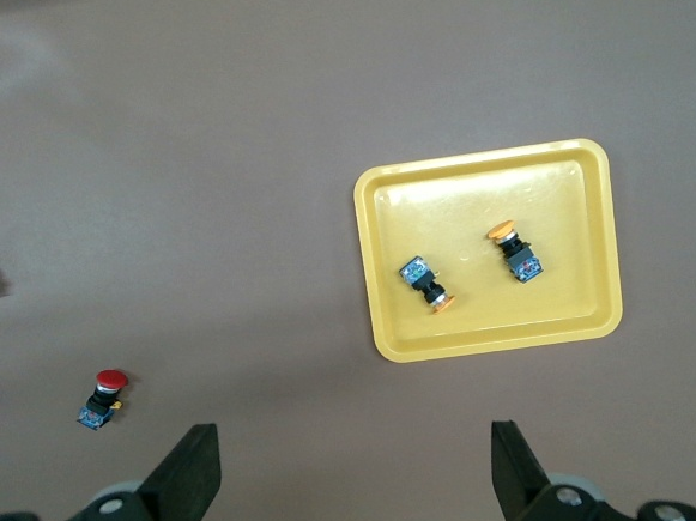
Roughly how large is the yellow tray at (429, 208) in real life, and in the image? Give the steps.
Actual size ≈ 33.1 cm
Opposite edges: (364, 267), (615, 234)
Apparent size = √((615 - 364)² + (267 - 234)²) = 253 px
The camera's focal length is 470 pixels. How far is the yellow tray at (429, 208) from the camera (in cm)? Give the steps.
Distance from the camera = focal length · actual size / apparent size = 470 · 33.1 / 253 = 61.5 cm
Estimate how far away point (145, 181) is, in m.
0.641
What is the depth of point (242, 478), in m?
0.677
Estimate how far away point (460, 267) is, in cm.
64.0
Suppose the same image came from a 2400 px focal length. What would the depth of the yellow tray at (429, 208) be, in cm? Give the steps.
Distance from the camera = focal length · actual size / apparent size = 2400 · 33.1 / 253 = 314.0 cm
